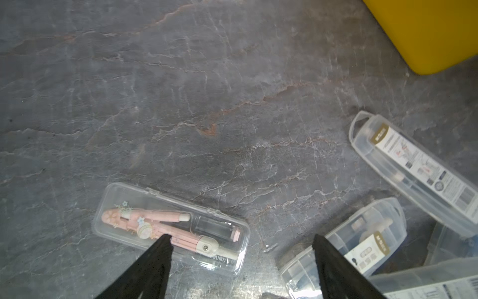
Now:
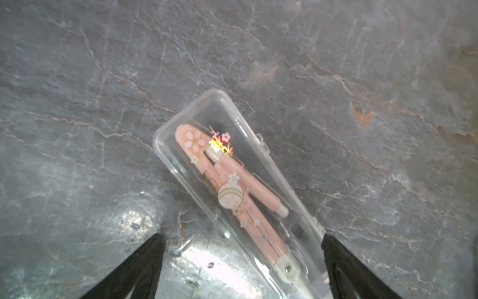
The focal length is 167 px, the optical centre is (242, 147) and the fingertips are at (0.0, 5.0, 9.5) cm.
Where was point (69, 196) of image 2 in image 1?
[75, 287]
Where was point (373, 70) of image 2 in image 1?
[199, 103]
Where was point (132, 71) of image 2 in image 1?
[74, 203]
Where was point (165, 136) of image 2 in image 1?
[98, 224]
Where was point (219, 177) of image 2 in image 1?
[134, 225]
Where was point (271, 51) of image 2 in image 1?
[136, 140]
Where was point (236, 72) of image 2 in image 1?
[124, 163]
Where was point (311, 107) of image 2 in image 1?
[175, 149]
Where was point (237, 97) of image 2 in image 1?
[132, 175]
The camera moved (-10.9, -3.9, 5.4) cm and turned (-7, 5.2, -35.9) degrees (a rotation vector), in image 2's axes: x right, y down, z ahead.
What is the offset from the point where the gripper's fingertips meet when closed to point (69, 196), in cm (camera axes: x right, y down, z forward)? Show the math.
Same point in image 1: (75, 287)
Lens distortion: small, but non-square pixels can throw off triangulation
Estimated depth ≈ 8.8 cm
Right of the camera ≈ -9.1 cm
Down from the camera ≈ 2.4 cm
Offset = (right, down, depth) − fingertips = (-9.1, 2.4, 8.8) − (0.0, 5.0, 9.5) = (-9.1, -2.6, -0.7) cm
Is that point where the fingertips would close? no
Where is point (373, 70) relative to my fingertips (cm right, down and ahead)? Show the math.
Same point in image 1: (199, 103)
Lens distortion: small
With the camera's turn undone = (199, 103) rotated by (7, -5.2, 35.9) degrees = (224, 57)
Disparity in x = 224 − 373 = -149 px
Pixels from centre = 224 − 242 = -18 px
Depth = (focal length × move right − pixels from centre × move ahead) / disparity = (167 × (-10.9) − (-18) × 5.4) / (-149) = (-1820.3 − (-97.2)) / (-149) = -1723.1 / (-149) = 11.6 cm
Right of the camera ≈ 9.1 cm
Down from the camera ≈ -5.0 cm
Offset = (right, down, depth) − fingertips = (9.1, -5.0, 11.6) − (0.0, 5.0, 9.5) = (9.1, -10.0, 2.1) cm
Is that point where the fingertips would close? no
